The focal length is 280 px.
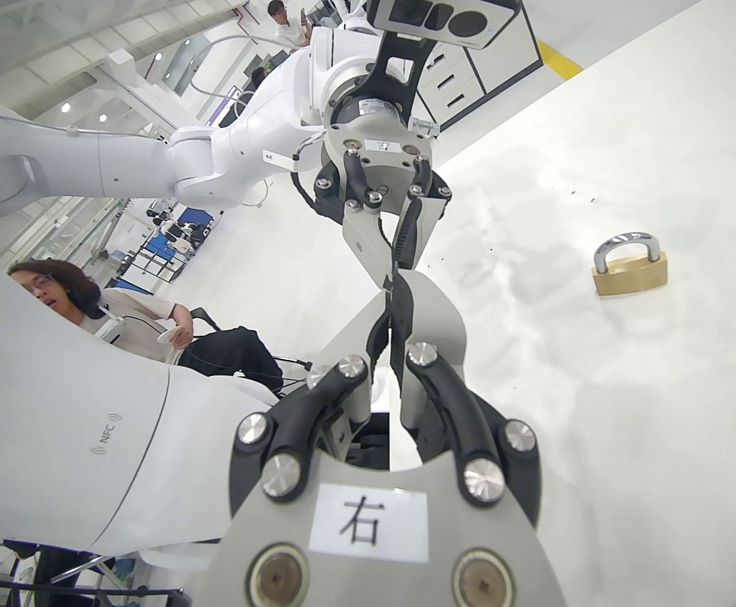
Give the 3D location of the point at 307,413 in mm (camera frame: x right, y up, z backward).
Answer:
(-18, -32, -71)

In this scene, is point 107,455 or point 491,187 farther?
point 491,187

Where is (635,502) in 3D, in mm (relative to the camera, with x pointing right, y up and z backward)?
(144, -118, -141)

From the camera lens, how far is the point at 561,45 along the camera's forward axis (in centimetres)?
171.3

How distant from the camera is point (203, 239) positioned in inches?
211.02

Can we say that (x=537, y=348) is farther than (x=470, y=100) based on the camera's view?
No

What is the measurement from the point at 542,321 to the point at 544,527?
144 millimetres

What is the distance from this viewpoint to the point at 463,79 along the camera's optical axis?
1761 mm

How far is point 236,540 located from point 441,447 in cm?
4.9

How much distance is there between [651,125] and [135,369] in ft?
1.97

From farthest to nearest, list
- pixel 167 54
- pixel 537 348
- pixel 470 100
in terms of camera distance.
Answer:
pixel 167 54 > pixel 470 100 > pixel 537 348

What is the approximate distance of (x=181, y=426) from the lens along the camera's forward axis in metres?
0.29

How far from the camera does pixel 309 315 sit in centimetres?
204.8

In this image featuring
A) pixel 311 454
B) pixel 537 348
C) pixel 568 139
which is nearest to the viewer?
pixel 311 454

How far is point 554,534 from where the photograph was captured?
157 mm

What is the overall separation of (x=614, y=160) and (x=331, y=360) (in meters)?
0.33

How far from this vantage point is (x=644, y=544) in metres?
0.13

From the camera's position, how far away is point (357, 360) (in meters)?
0.09

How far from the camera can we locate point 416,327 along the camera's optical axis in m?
0.09

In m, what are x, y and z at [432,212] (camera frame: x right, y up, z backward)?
(0.033, 0.045, -0.159)

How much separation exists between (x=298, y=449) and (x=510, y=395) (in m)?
0.20

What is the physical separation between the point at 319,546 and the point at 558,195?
340 millimetres

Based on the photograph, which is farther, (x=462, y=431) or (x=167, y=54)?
(x=167, y=54)
